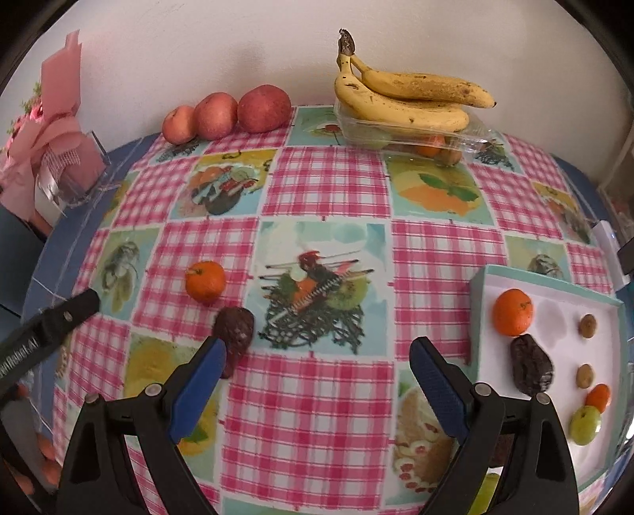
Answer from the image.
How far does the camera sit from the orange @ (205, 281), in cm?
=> The orange @ (205, 281) is at a depth of 17.9 cm.
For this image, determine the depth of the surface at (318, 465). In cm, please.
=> In this image, the depth of the surface at (318, 465) is roughly 13.5 cm.
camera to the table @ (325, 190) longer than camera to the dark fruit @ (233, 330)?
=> yes
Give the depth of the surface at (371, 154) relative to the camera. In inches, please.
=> The distance between the lens and the surface at (371, 154) is 10.4 in.
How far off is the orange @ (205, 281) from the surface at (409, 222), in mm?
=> The surface at (409, 222) and the orange @ (205, 281) sit about 185 mm from each other.
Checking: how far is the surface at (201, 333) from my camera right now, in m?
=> The surface at (201, 333) appears at a camera distance of 0.187 m.
